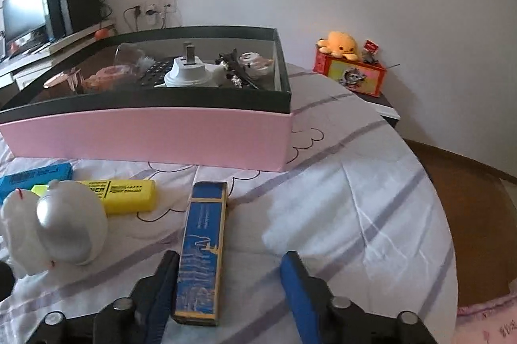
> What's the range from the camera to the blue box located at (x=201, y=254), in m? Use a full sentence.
Relative to the camera, the blue box located at (x=201, y=254) sits at a depth of 0.11 metres.
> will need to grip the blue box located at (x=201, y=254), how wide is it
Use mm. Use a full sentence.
From the image, the width of the blue box located at (x=201, y=254) is estimated at 19 millimetres.
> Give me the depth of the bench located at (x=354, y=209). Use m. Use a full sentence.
The camera is separated from the bench located at (x=354, y=209) by 0.14 metres.
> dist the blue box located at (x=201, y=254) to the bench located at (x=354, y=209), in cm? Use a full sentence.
The vector from the blue box located at (x=201, y=254) to the bench located at (x=354, y=209) has a length of 10 centimetres.
